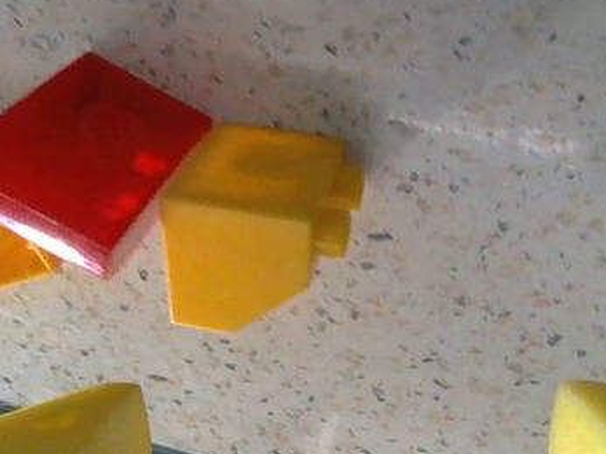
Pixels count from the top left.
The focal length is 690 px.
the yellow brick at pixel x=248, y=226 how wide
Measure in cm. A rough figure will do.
My estimate is 3 cm.
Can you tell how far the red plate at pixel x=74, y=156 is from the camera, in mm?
Estimated at 124 mm.
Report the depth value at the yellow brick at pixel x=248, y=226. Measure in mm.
About 122 mm from the camera.
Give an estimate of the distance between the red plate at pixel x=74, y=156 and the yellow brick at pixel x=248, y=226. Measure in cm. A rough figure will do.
About 3 cm, straight-line.
